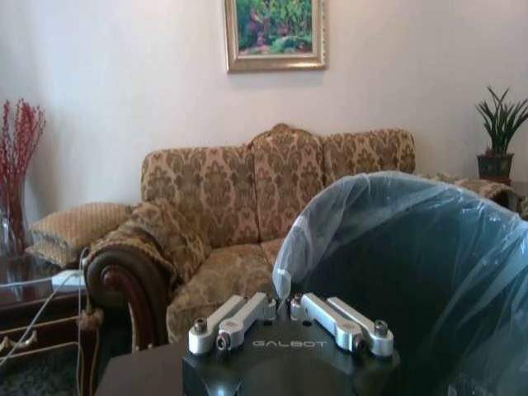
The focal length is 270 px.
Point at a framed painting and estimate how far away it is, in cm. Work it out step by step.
Position in the image: (274, 35)
Opposite edges: (226, 36), (324, 34)
Size in the image = √((324 - 226)² + (36 - 34)²) = 98 px
True size ≈ 78.3 cm
Distance from the camera = focal length · true size / size in the image = 270 · 78.3 / 98 = 215.7 cm
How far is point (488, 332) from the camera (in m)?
0.232
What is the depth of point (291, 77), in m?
2.171
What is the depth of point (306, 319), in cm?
19.3
